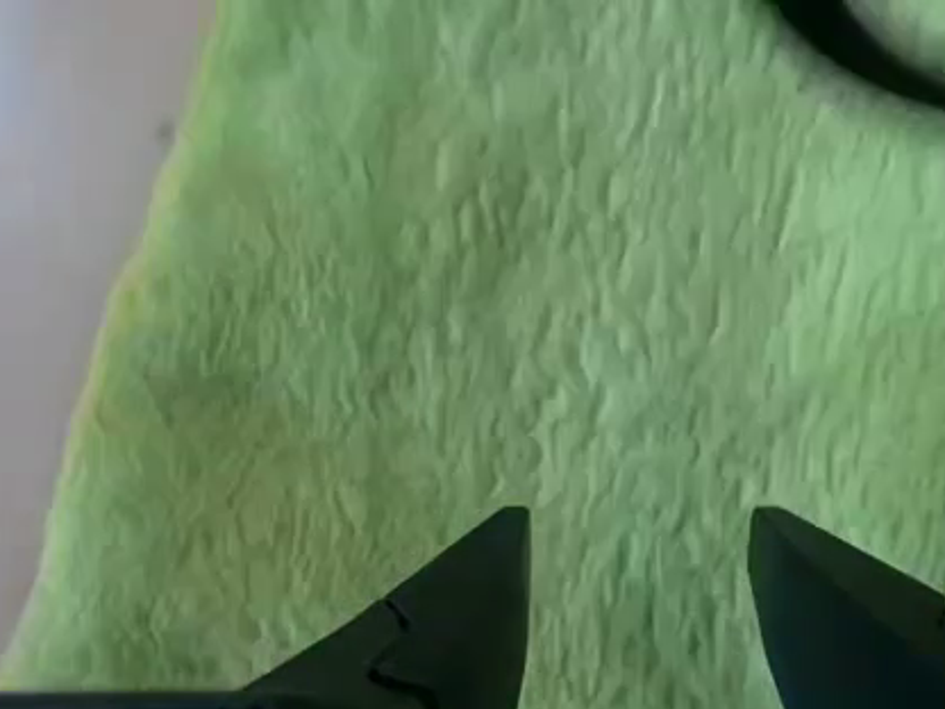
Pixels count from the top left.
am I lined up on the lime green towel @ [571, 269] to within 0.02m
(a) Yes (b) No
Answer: b
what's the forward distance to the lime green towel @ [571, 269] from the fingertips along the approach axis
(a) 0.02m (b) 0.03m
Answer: b
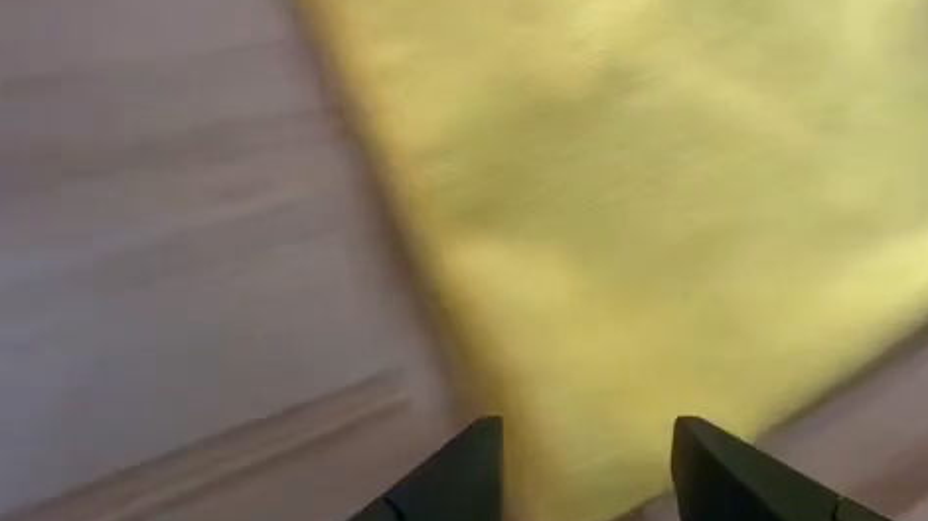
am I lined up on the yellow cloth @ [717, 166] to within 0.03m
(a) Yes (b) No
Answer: b
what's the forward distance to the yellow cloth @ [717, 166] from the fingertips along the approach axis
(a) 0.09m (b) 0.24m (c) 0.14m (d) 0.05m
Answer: a
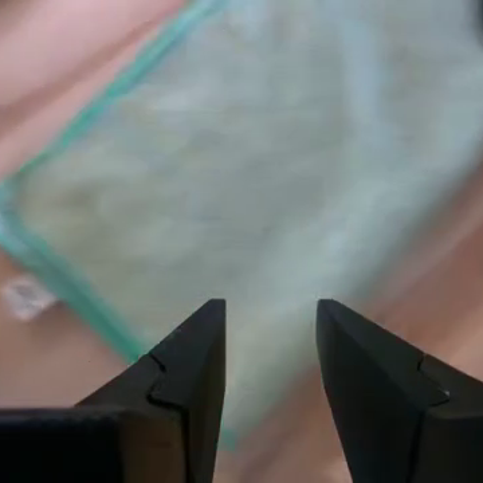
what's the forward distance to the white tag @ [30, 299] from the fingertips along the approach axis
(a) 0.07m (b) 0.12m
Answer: b
